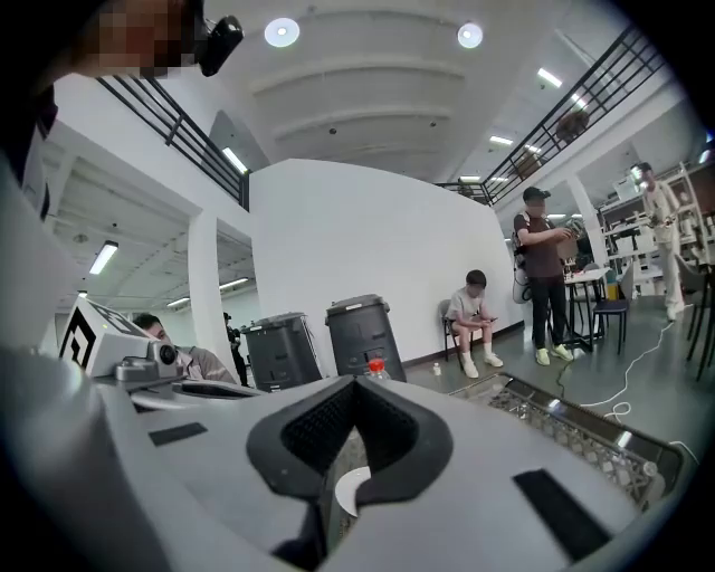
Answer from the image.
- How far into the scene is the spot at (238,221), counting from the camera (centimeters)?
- 189.1 centimeters
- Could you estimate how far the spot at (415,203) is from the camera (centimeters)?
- 216.1 centimeters
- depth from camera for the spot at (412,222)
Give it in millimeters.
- 2146 millimeters
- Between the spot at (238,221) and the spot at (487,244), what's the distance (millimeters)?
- 3587 millimeters
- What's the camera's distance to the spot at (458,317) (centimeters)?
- 161.3 centimeters
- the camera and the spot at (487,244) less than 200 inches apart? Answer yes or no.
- yes
